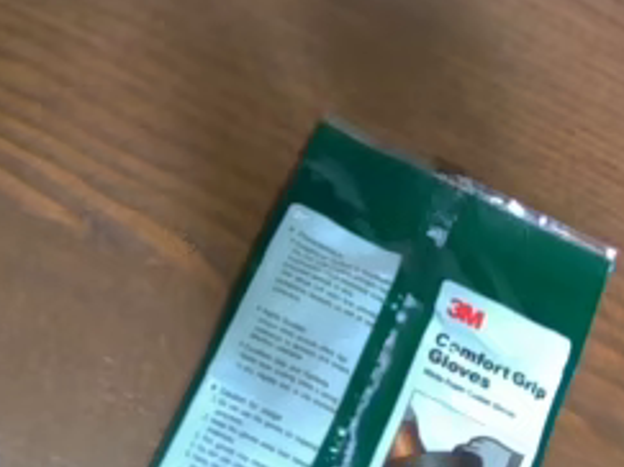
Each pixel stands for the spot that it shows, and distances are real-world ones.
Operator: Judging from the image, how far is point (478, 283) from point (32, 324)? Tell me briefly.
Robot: roughly 6.9 inches
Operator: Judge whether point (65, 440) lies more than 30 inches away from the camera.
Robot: no
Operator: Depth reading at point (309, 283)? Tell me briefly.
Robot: 13.0 inches from the camera.
